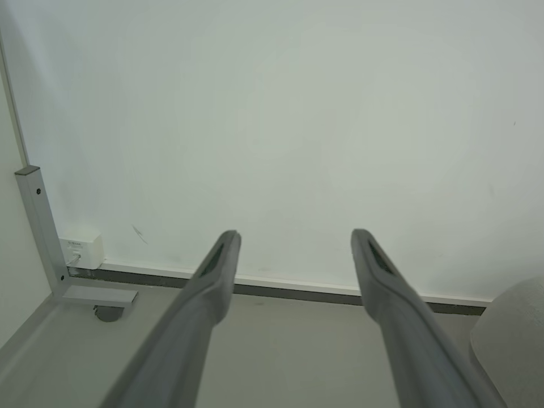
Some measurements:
Operator: What's the 3D distance pixel <110, 237> to pixel <502, 140>?
A. 220 millimetres
B. 1028 millimetres
C. 2221 millimetres
D. 476 millimetres
Robot: B. 1028 millimetres
Operator: I want to know how far pixel <230, 14> is from the camera.
A. 292 millimetres
B. 543 millimetres
Robot: B. 543 millimetres
Operator: How far does pixel <242, 81> lie from the point of view of this shot?
A. 333 millimetres
B. 187 millimetres
C. 593 millimetres
Robot: C. 593 millimetres
Operator: depth check: pixel <502, 140> beyond pixel <110, 237>?
A. No
B. Yes
Robot: A. No
Operator: quick q: pixel <402, 242> under 390 millimetres from the cam?
A. Yes
B. No
Robot: B. No
Operator: depth from camera for pixel <120, 267>
A. 1509 millimetres
B. 2872 millimetres
C. 417 millimetres
D. 793 millimetres
Robot: D. 793 millimetres
Operator: Depth of pixel <518, 258> from the viewer?
A. 755 millimetres
B. 528 millimetres
Robot: A. 755 millimetres
